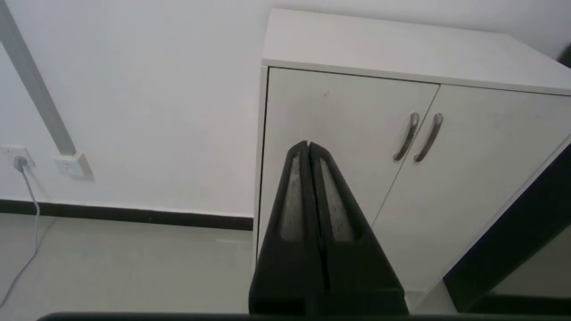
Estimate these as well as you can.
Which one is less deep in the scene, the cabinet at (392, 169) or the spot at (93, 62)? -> cabinet at (392, 169)
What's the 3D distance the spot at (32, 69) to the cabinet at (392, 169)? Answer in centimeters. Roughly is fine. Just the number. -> 78
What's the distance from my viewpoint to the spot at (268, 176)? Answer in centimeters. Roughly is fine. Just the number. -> 48
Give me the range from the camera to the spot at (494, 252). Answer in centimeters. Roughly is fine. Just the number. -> 74
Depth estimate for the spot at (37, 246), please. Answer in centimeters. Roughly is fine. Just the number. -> 90
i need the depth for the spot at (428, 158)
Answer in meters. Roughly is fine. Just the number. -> 0.47
